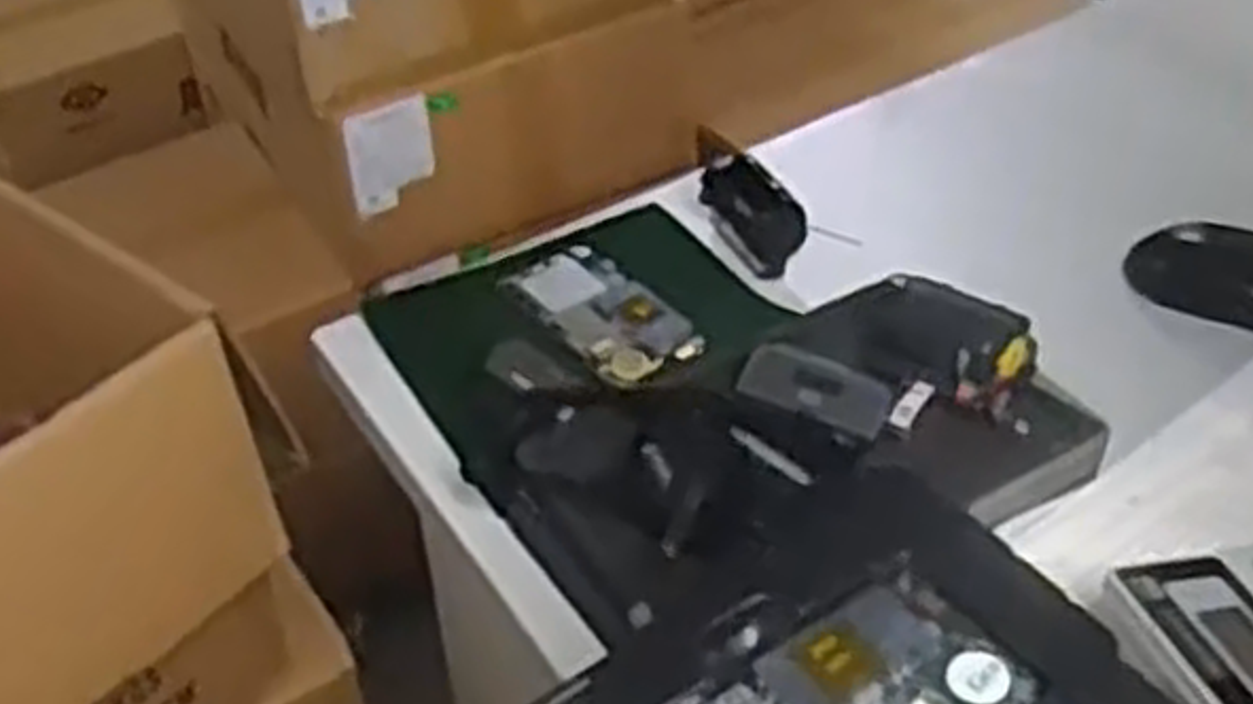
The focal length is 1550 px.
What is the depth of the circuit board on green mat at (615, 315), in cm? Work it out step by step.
Opposite edges: (501, 281), (705, 350)
True size ~ 12.4 cm
Size in the image = sqrt((705 - 501)**2 + (350 - 281)**2) = 215 px
Depth = focal length * true size / size in the image = 1550 * 12.4 / 215 = 89.4 cm
